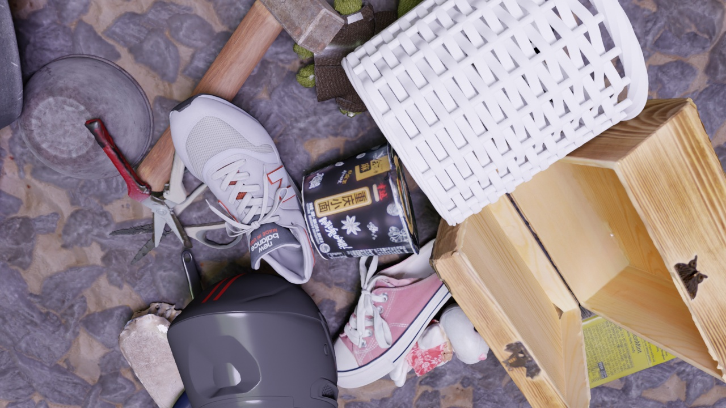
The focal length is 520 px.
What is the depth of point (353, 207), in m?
0.547
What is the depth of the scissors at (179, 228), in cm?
64.9
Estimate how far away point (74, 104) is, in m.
0.544
